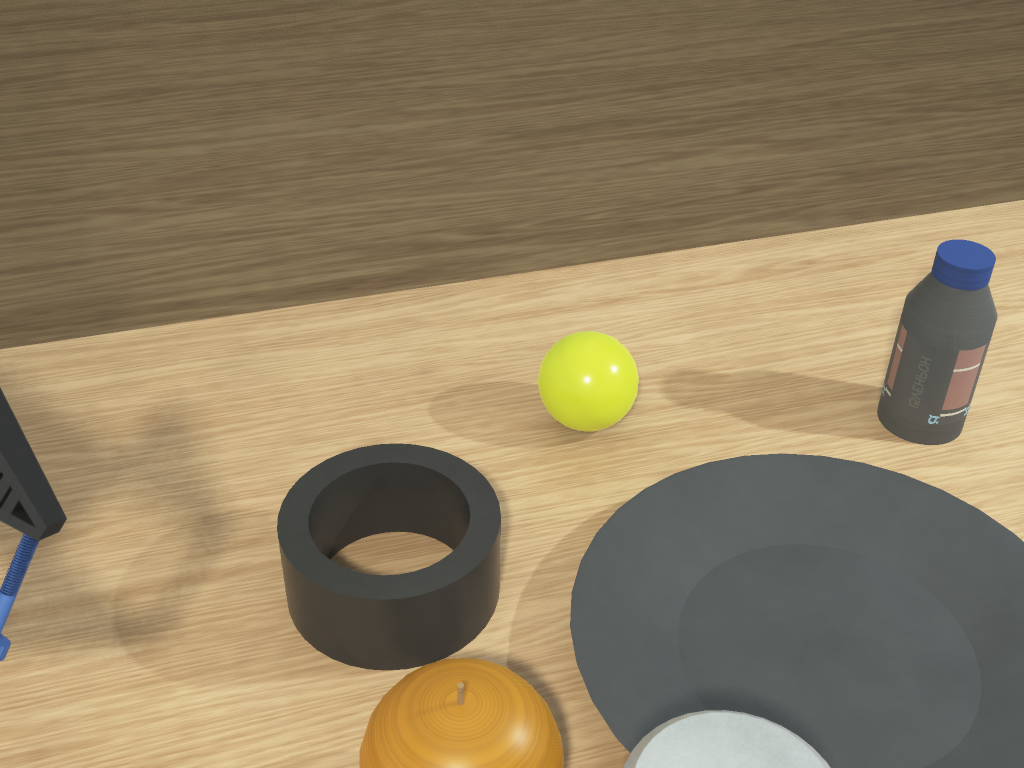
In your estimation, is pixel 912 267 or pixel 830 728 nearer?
pixel 830 728

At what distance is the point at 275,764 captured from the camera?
524 mm

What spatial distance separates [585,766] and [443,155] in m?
1.944

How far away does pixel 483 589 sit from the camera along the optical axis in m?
0.568

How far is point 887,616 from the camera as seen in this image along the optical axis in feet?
1.937

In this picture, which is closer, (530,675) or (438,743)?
(438,743)

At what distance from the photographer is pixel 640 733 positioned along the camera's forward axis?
519mm

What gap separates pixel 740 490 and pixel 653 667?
0.126 metres

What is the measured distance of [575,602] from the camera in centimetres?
57.2

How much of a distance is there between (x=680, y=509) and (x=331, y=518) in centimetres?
17.8

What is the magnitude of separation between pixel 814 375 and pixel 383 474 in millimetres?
289

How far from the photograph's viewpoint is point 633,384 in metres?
0.679

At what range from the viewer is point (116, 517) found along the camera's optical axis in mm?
641

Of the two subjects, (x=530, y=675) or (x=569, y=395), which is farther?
(x=569, y=395)

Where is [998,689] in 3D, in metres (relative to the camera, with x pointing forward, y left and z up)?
(0.554, -0.220, -0.138)

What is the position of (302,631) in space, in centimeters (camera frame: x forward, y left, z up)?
(57.7, 9.9, -11.7)

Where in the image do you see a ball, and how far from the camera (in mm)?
[588, 381], 665 mm

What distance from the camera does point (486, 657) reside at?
0.572 metres
